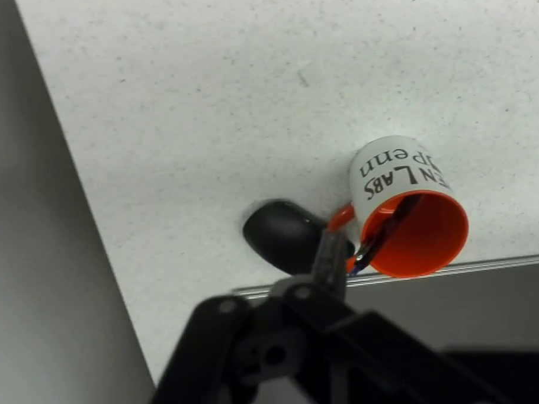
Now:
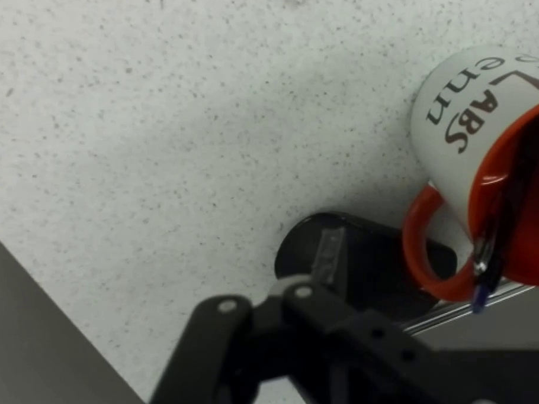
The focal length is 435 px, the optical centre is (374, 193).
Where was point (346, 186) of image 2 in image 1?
[302, 189]
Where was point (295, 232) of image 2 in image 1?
[263, 209]
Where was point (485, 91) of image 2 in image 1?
[390, 172]
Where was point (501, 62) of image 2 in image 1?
[405, 156]
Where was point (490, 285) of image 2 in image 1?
[361, 266]
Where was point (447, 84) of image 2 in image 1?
[376, 156]
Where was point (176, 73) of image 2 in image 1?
[225, 99]
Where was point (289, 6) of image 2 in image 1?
[303, 85]
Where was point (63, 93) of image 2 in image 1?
[154, 90]
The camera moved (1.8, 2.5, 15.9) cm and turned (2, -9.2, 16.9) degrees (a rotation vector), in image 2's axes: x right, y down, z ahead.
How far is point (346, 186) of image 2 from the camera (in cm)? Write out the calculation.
Same point in image 1: (302, 189)
Lens distortion: small
With the camera's turn undone = (302, 189) rotated by (-2, 9.2, -16.9) degrees = (376, 215)
Parallax in x = 376 - 346 = 30 px
Pixels from centre = 376 - 374 = 2 px
Depth = (focal length × move right - pixels from centre × move ahead) / parallax = (435 × 1.8 - 2 × 15.9) / 30 = (783 - 31.8) / 30 = 751.2 / 30 = 25.0 cm
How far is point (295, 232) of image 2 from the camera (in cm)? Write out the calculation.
Same point in image 1: (263, 209)
Lens distortion: small
With the camera's turn undone = (263, 209) rotated by (-2, 9.2, -16.9) degrees = (345, 244)
Parallax in x = 345 - 295 = 50 px
Pixels from centre = 345 - 374 = -29 px
Depth = (focal length × move right - pixels from centre × move ahead) / parallax = (435 × 1.8 - (-29) × 15.9) / 50 = (783 - (-461.1)) / 50 = 1244.1 / 50 = 24.9 cm
